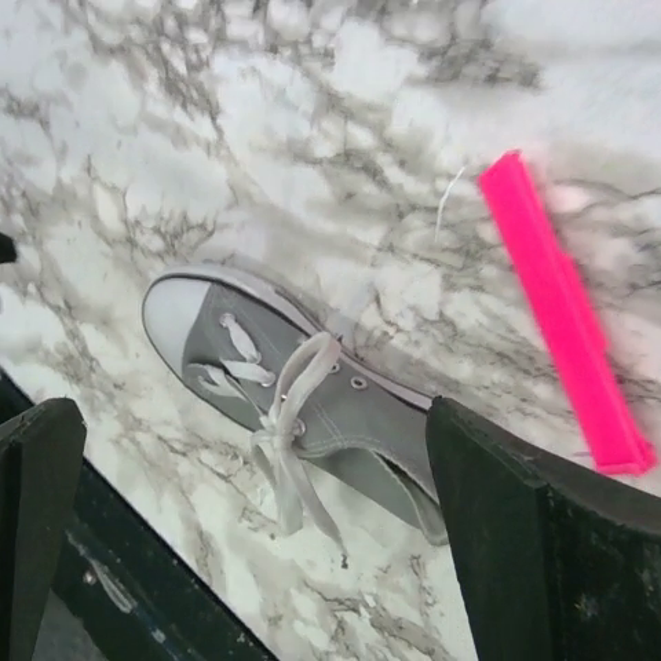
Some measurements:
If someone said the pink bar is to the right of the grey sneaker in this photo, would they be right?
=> Yes
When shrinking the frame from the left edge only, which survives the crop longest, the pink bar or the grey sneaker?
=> The pink bar
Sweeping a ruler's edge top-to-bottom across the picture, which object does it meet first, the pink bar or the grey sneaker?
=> The pink bar
